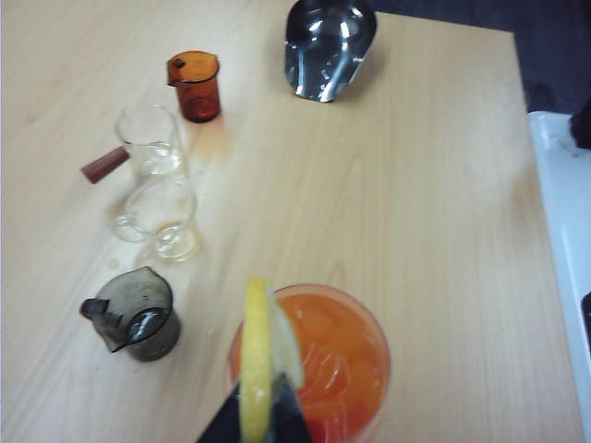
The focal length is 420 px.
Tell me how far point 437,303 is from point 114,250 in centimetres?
31.8

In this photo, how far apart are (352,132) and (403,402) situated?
31.6cm

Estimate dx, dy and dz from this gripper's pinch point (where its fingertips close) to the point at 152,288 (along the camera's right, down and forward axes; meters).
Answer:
(-0.113, 0.016, 0.248)

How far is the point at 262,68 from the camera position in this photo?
58.4 centimetres

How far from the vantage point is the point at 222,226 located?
1.432ft

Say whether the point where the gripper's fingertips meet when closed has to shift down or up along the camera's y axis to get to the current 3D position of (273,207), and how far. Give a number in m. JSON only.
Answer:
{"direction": "up", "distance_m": 0.055}

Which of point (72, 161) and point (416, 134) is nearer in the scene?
point (72, 161)

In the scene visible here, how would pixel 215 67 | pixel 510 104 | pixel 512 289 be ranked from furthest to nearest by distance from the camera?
pixel 510 104 > pixel 215 67 > pixel 512 289

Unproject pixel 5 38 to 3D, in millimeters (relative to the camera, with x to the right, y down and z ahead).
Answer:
(-421, -260, 588)

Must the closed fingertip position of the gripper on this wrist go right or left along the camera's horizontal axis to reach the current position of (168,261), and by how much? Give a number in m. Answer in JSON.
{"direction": "left", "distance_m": 0.122}

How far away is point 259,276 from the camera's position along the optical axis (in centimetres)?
40.6

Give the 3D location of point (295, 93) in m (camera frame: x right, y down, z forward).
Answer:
(-0.011, -0.172, 0.557)

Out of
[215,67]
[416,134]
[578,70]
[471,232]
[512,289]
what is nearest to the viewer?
[512,289]

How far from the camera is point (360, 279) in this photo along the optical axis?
1.351 ft

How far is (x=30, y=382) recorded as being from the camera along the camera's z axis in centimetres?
34.1

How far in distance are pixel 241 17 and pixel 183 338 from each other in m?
0.504

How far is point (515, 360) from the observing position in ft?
1.236

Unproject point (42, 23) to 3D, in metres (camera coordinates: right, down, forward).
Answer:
(-0.381, -0.290, 0.610)

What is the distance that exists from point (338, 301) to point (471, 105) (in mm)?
467

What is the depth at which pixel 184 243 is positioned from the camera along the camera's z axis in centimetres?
42.2

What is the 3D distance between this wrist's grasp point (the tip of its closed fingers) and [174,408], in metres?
0.283

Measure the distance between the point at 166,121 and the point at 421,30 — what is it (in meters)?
0.418

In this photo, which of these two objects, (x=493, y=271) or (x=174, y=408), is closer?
(x=174, y=408)

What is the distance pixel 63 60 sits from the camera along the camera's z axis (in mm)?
567

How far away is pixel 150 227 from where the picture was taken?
43.0 cm

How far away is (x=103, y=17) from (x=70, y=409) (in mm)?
552

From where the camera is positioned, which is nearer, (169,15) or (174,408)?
(174,408)
